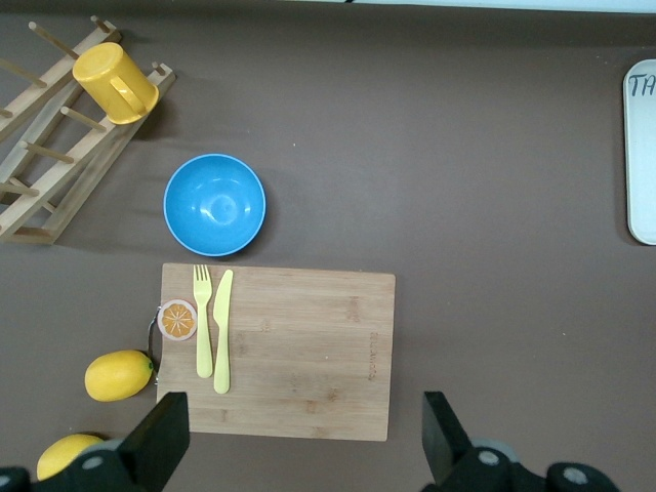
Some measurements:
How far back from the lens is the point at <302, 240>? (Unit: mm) Approximately 574 mm
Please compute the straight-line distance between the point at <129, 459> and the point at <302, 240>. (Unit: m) Approximately 0.468 m
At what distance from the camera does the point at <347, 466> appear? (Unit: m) Approximately 0.569 m
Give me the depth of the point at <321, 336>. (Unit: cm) Approximately 56.1 cm
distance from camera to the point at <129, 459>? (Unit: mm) Approximately 112 mm
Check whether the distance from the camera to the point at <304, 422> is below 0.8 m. Yes
